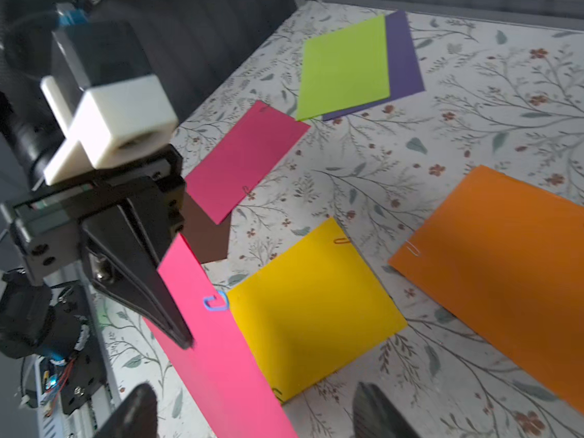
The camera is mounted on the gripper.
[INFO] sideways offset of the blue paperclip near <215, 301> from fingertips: left: 2.0 cm
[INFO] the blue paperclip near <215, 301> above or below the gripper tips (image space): above
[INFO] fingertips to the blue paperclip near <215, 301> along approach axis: 5.8 cm
